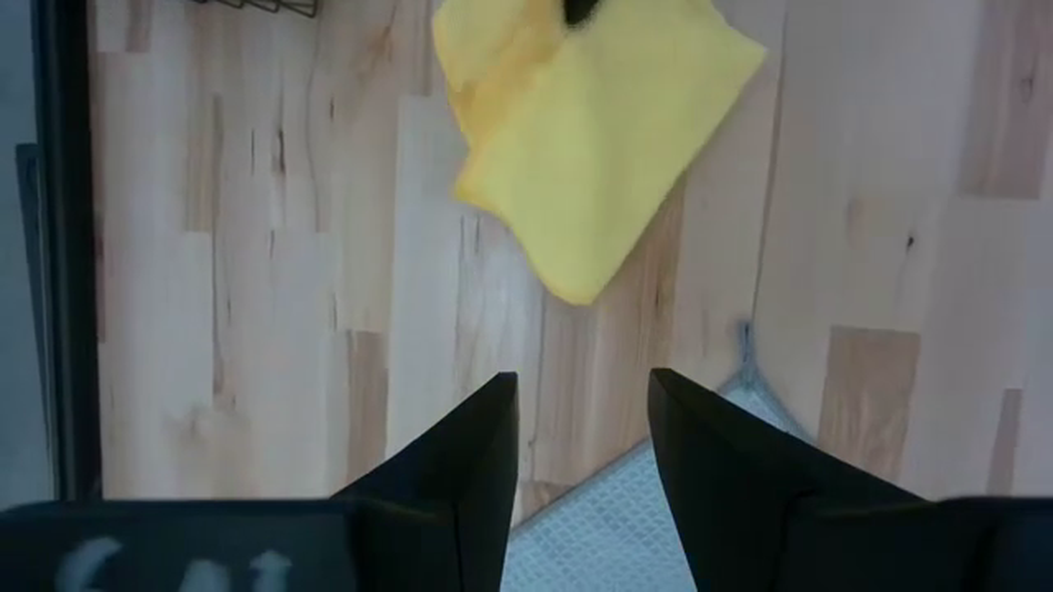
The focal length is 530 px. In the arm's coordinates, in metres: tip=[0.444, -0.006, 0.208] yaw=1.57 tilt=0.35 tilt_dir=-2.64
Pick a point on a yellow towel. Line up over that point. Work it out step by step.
Yellow towel: at (589, 104)
Spot straight below the gripper: (612, 317)
Offset right in the picture ≈ -0.011 m
Offset up in the picture ≈ 0.119 m
Picture right, in the arm's axes = (cos(yaw), sin(yaw)) = (cos(1.57), sin(1.57)) = (0.001, 1.000)
Picture up, in the arm's axes = (-sin(yaw), cos(yaw)) = (-1.000, 0.001)
Move = offset right × picture right + offset up × picture up = -0.011 × (0.001, 1.000) + 0.119 × (-1.000, 0.001) = (-0.119, -0.011) m
Target = tip + move = (0.444, -0.006) + (-0.119, -0.011) = (0.325, -0.017) m
Length of the move = √((-0.119)² + (-0.011)²) = 0.120 m
Lined up to begin with (within 0.02 m)? 0.120 ≥ 0.02, so no
